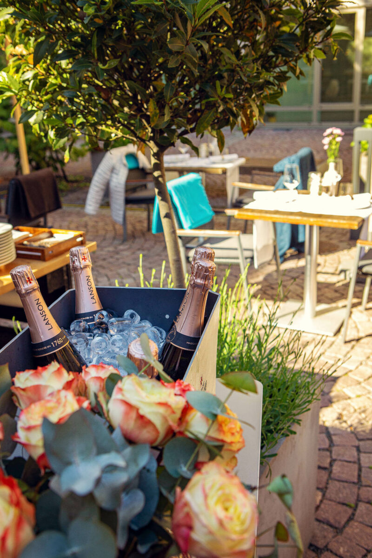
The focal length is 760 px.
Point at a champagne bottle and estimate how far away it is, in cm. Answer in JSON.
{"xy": [188, 322], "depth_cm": 125.8}
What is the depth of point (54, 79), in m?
1.567
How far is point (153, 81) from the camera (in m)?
1.507
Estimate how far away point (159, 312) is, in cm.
134.2
